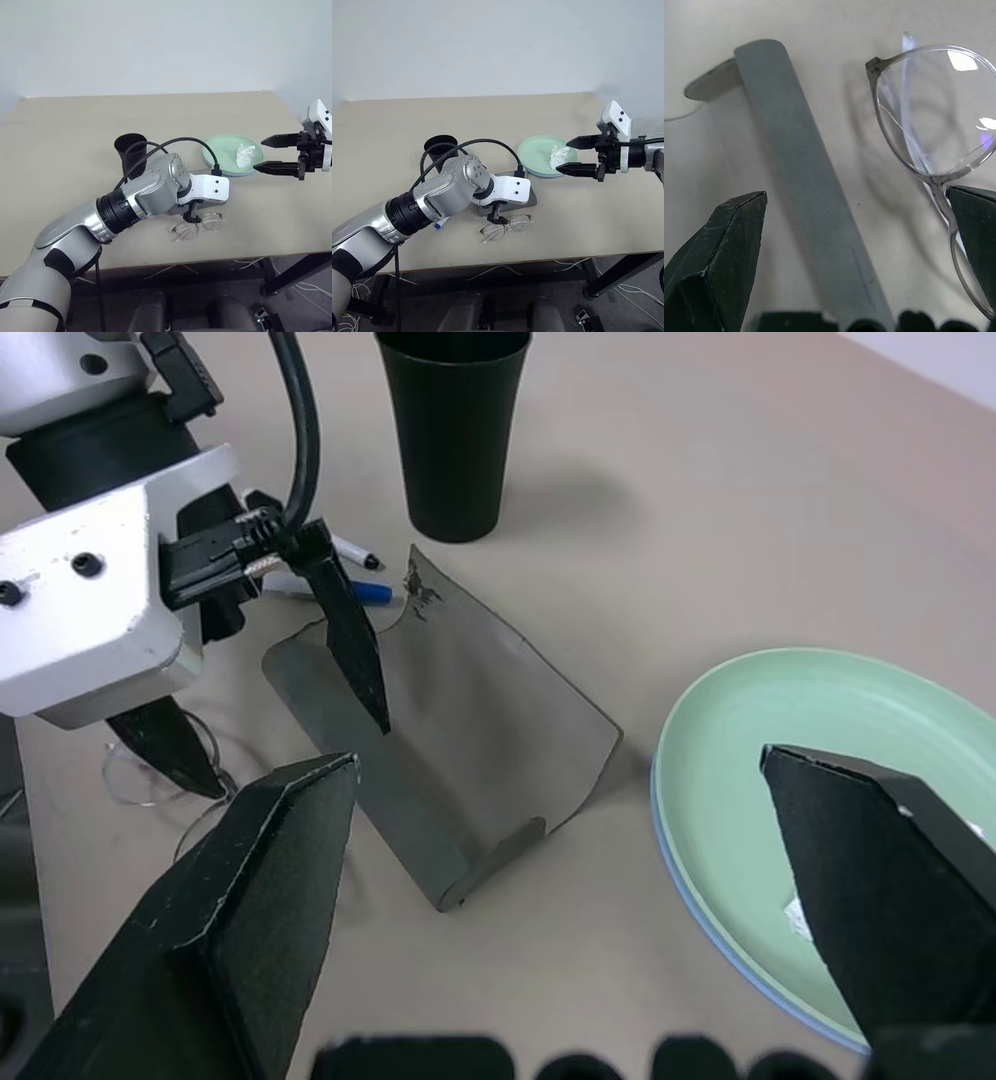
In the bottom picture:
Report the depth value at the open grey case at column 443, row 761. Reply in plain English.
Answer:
Approximately 28.6 centimetres.
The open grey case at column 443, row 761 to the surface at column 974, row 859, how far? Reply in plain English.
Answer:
Roughly 23.3 centimetres in a straight line.
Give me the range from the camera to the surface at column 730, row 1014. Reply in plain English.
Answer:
Its depth is about 22.6 centimetres.
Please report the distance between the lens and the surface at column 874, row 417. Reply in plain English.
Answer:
Looks like 50.1 centimetres.
